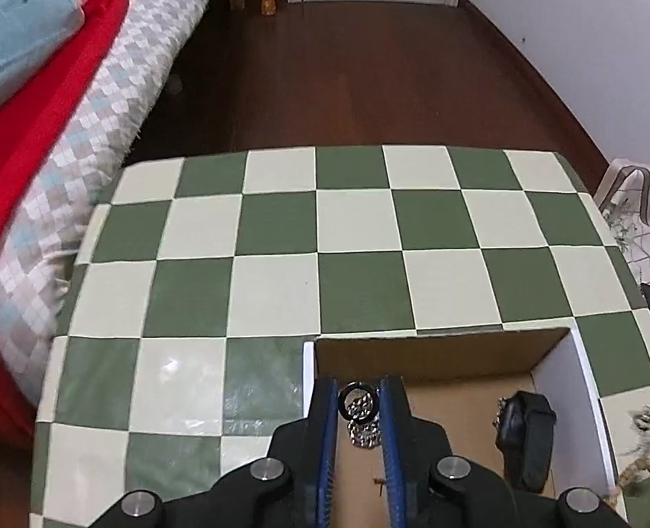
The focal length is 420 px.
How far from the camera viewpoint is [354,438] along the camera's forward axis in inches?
10.75

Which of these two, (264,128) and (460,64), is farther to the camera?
(460,64)

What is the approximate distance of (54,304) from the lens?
0.36 m

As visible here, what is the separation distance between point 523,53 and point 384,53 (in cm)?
58.4

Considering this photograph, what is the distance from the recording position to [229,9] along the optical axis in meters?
1.91

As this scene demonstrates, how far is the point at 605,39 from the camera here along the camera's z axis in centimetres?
91.9

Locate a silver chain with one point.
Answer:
(359, 408)

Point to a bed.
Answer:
(11, 120)

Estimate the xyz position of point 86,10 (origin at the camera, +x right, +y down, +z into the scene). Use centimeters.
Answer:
(-57.1, -59.5, 73.7)

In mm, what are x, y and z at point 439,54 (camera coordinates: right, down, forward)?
(465, -884, 1558)

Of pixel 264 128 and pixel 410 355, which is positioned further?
pixel 264 128

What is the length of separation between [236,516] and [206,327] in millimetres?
278

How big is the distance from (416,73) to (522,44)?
51.3 cm

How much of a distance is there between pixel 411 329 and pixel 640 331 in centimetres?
23.3

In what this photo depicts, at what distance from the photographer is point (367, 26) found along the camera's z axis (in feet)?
5.64

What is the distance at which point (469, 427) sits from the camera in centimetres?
27.6

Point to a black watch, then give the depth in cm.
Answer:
(527,436), 22.6 cm

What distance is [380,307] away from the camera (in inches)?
13.38

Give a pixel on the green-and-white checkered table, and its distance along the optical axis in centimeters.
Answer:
(284, 249), 37.6 centimeters

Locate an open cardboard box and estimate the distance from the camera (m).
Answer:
(551,346), 0.265 m

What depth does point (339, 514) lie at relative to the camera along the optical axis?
24.3 cm

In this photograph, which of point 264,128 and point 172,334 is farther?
point 264,128
